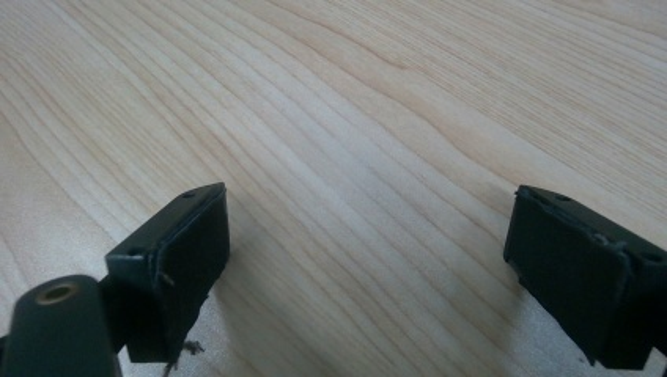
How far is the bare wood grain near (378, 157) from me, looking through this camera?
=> The depth is 118 millimeters.
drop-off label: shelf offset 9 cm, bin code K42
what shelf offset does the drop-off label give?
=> 9 cm
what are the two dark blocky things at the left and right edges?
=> They look like the gripper's own black fingers.
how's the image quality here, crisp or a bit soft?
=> a bit soft and grainy
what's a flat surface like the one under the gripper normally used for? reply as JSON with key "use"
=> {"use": "putting things down and working on them"}
